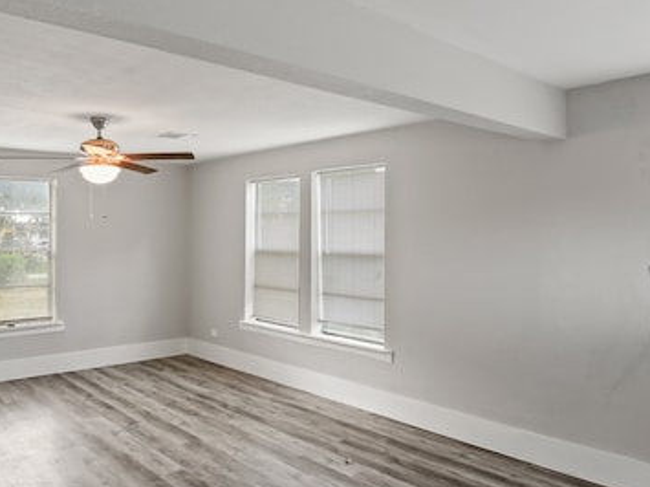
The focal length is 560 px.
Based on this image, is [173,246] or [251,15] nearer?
[251,15]

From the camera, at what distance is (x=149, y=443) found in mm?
4089

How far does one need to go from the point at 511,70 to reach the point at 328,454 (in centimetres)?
284

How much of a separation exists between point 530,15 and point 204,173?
4963mm

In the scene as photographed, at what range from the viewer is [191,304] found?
286 inches

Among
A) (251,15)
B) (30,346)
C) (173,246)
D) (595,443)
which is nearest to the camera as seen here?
(251,15)

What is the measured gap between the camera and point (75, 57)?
9.17 ft

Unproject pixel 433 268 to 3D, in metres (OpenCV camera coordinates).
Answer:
(0.85, 0.20, 4.83)

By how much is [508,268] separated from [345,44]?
2.58 metres

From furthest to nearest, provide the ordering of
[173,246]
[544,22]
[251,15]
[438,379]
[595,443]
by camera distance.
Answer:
[173,246], [438,379], [595,443], [544,22], [251,15]

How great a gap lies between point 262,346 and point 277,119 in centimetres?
278

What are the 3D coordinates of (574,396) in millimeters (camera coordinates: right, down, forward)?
(1609, 1017, 4064)

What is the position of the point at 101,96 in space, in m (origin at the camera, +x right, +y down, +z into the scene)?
(-1.51, -0.99, 3.53)

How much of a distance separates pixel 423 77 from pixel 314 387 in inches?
145

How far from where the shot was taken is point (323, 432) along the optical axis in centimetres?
456

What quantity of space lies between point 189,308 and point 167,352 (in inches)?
25.5

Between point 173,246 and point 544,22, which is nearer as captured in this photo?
point 544,22

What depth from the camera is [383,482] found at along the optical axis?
3725 millimetres

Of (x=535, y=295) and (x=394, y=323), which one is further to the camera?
(x=394, y=323)

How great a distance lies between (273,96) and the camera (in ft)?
12.4

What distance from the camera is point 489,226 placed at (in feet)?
14.7

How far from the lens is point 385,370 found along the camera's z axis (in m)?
5.10

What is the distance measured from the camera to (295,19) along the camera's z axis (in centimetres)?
216
